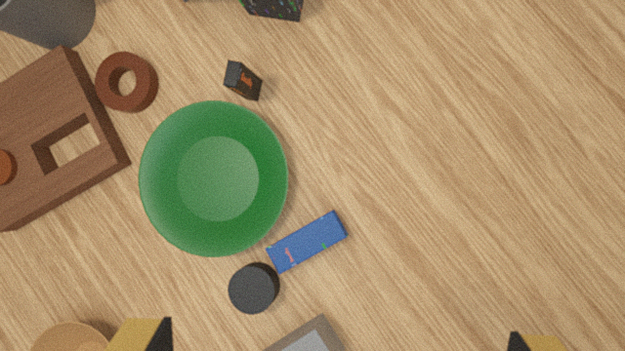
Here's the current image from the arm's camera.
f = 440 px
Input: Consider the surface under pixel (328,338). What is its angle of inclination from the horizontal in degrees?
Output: 90 degrees
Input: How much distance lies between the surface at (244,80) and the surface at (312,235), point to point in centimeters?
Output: 16 centimeters
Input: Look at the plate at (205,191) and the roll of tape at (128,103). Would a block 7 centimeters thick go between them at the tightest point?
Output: no
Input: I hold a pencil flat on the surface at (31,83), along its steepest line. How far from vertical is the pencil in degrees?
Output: 90 degrees
